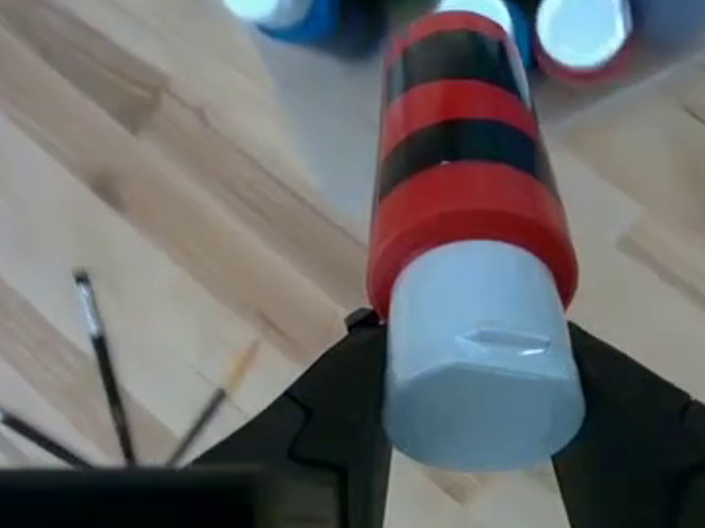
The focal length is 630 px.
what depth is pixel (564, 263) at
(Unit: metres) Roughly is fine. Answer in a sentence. The distance between the lens and pixel (564, 263) is 0.10m.
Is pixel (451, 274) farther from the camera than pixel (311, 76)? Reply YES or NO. NO.
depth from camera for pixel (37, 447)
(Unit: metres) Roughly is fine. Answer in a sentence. Pixel (37, 447) sits 0.43m from the camera.
